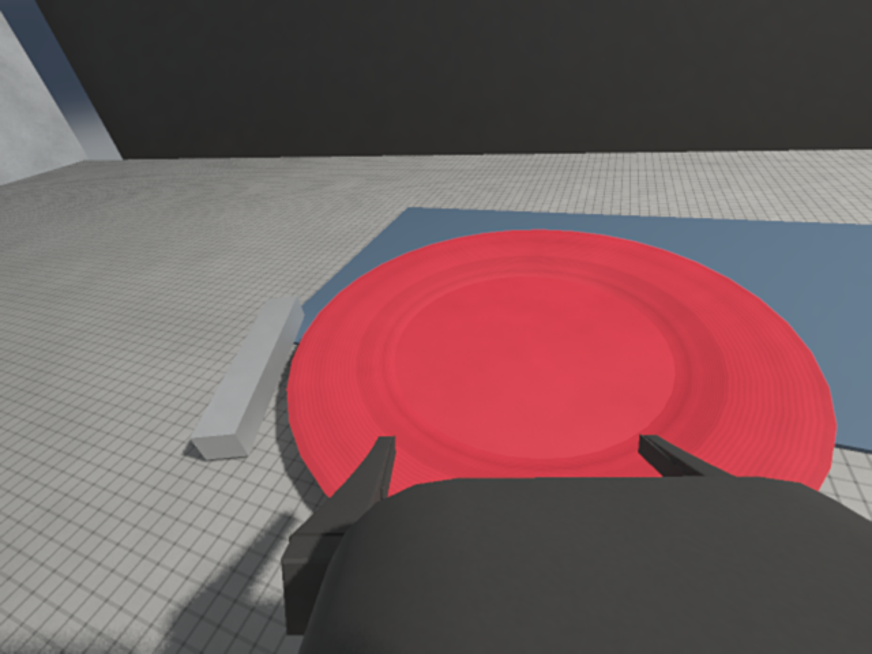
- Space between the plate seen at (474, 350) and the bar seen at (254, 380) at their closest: 0.013 m
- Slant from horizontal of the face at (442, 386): 0°
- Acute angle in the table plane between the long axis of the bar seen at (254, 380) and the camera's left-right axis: 88°
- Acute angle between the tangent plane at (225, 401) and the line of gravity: 90°
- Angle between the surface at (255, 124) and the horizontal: 90°
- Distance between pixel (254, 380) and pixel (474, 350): 0.122 m
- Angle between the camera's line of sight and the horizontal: 37°
